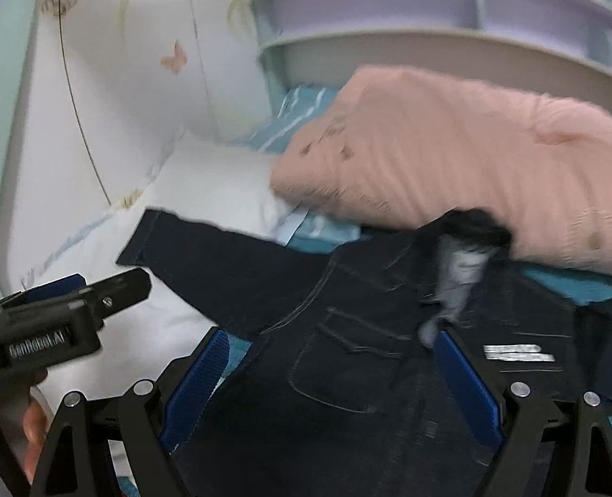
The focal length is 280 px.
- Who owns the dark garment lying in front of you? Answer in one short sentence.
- I can't tell from the photo who owns it.
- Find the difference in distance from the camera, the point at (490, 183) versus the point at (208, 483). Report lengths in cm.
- approx. 15 centimetres
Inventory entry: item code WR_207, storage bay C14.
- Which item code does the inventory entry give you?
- WR_207
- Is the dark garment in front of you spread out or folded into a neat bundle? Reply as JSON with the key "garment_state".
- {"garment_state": "spread out"}
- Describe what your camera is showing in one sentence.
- A dark jacket-like garment with a chest pocket lies on a bed in front of black and blue gripper fingers, with a peach pillow and white bedding behind it.
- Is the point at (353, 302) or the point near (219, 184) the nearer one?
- the point at (353, 302)
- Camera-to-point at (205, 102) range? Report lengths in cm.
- approx. 71 centimetres
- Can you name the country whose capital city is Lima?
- Peru
